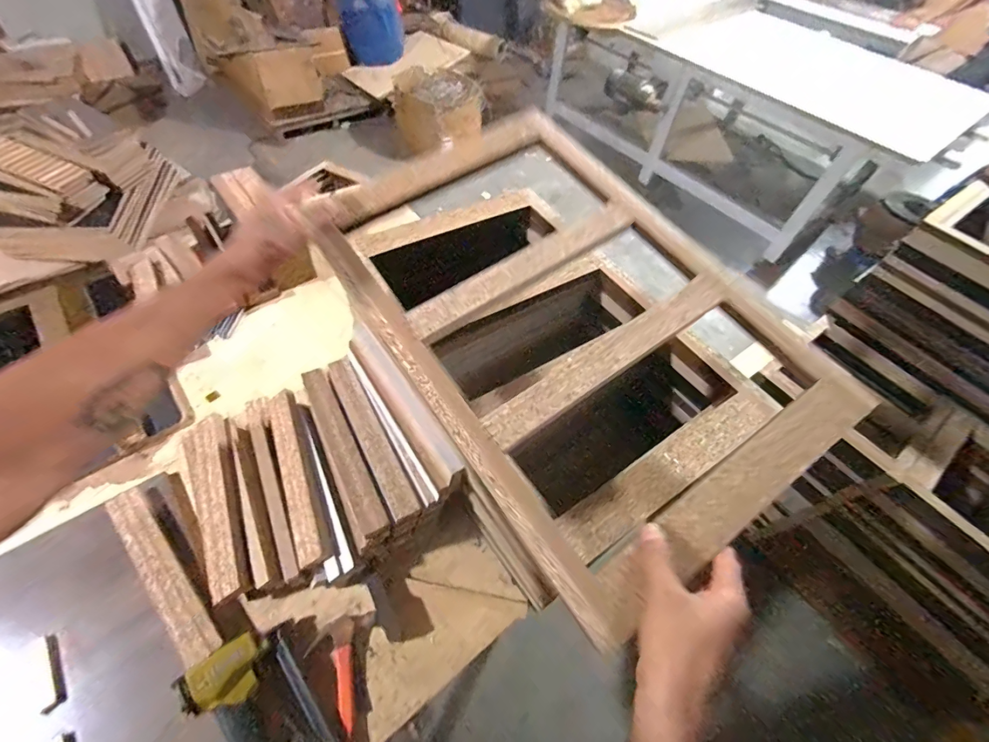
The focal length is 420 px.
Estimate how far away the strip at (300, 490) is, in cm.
68.7
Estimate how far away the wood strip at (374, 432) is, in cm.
67.1
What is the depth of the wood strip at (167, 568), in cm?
62.5
